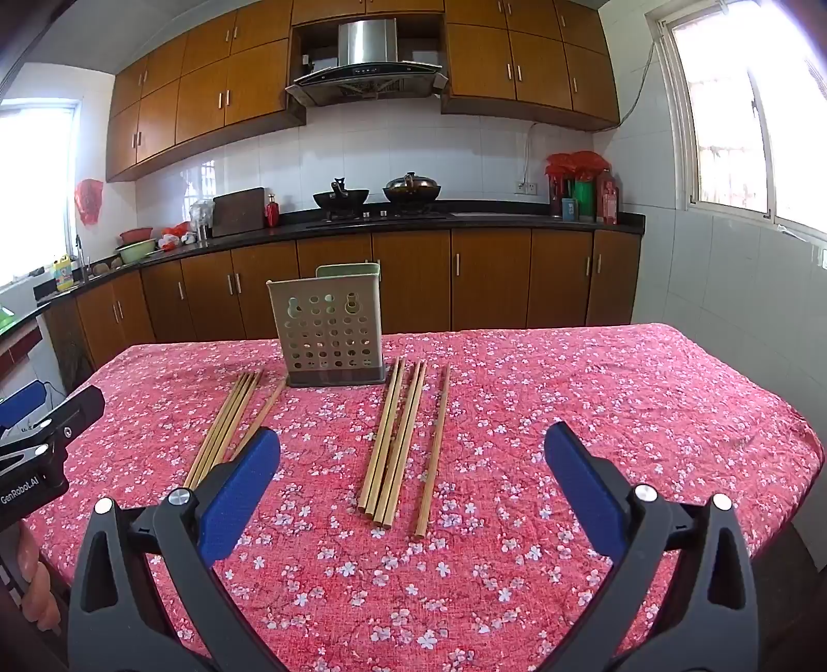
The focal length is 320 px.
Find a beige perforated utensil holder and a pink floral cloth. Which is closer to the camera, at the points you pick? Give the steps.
Beige perforated utensil holder: at (328, 320), depth ≈ 36.1 cm
Pink floral cloth: at (334, 591), depth ≈ 15.4 cm
Depths: 15.4 < 36.1
Answer: pink floral cloth
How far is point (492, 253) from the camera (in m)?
1.494
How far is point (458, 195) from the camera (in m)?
1.894
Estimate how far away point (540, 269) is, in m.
1.528
